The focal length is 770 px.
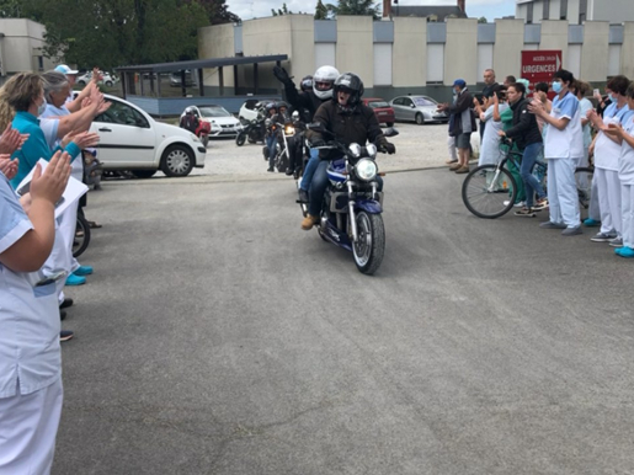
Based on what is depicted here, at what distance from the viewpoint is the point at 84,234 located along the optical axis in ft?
29.3

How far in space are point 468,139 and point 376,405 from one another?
12.3 meters

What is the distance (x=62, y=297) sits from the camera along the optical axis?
6.82 metres

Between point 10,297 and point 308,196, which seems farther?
point 308,196

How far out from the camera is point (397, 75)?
53.3 metres

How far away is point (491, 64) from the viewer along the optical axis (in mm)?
55462

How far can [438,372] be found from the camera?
205 inches

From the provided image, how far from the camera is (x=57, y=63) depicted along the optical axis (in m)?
64.3

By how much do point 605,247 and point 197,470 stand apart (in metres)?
6.58

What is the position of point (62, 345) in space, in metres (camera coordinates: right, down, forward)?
(-1.95, 0.82, 6.00)

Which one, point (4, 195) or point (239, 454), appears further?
point (239, 454)

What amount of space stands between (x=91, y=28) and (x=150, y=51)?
13.6 ft

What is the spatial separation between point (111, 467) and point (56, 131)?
3.33 m

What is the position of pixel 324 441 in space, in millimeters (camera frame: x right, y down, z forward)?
(42, 1124, 4257)

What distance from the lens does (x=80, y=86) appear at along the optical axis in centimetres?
5725

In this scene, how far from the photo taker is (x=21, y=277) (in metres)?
2.67

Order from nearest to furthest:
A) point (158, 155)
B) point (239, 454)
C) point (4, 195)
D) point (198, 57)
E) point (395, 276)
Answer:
1. point (4, 195)
2. point (239, 454)
3. point (395, 276)
4. point (158, 155)
5. point (198, 57)

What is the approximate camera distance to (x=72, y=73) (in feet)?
31.9

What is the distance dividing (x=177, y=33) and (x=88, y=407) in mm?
54620

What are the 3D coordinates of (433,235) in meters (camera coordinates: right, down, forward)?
(1.50, -0.02, 9.82)

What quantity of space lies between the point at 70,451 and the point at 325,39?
160 feet

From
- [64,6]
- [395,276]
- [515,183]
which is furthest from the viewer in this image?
[64,6]

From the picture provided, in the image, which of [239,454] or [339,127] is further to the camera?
[339,127]
